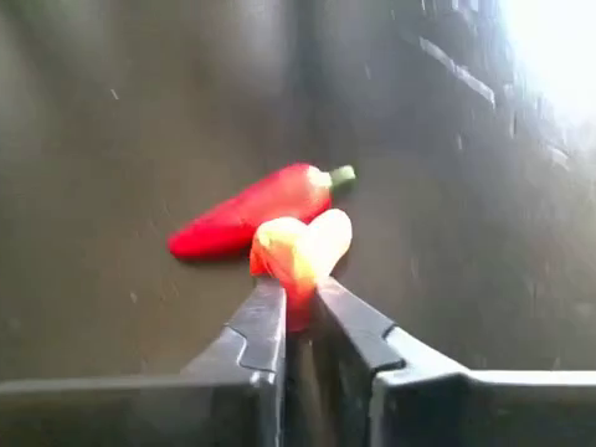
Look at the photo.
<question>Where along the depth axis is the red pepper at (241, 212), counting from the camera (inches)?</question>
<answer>4.9 in from the camera.</answer>
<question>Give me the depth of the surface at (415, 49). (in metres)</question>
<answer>Close to 0.172 m.</answer>
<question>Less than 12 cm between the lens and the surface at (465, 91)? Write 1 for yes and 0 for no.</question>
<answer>0</answer>
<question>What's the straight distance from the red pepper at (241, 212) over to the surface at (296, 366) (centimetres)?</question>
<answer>roughly 4.8 cm</answer>
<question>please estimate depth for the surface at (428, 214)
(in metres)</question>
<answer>Approximately 0.134 m.</answer>
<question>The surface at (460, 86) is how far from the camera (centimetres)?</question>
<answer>Looks like 16.0 cm.</answer>
